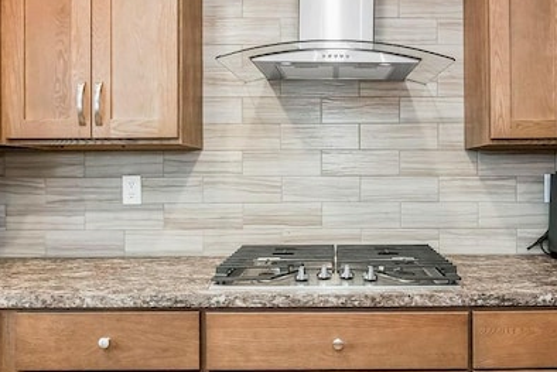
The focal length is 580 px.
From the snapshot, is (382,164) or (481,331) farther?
(382,164)

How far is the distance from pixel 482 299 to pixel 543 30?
38.8 inches

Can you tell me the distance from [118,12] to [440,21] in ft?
4.11

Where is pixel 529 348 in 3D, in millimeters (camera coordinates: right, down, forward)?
(737, 478, 1661)

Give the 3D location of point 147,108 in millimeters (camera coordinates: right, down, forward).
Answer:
(-451, -272, 2069)

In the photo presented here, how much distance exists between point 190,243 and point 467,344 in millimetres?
1214

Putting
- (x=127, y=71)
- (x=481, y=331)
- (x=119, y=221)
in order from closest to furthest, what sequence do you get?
(x=481, y=331) → (x=127, y=71) → (x=119, y=221)

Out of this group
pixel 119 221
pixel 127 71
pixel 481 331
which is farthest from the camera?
pixel 119 221

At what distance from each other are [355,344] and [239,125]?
3.54ft

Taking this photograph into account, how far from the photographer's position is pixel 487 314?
5.49 feet

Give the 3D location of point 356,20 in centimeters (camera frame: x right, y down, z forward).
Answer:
(28, -59, 206)

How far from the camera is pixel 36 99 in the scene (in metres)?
2.10

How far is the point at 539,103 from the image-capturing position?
6.46 ft

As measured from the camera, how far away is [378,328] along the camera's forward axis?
5.58 ft

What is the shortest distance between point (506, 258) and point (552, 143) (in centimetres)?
51

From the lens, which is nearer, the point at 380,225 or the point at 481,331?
the point at 481,331

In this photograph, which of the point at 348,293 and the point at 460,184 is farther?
the point at 460,184

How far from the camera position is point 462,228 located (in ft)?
7.74

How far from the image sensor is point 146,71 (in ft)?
6.77

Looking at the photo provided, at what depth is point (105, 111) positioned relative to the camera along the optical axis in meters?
2.08

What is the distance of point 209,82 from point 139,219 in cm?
63

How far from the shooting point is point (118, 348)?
176 centimetres

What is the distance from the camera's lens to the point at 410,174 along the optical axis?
237cm
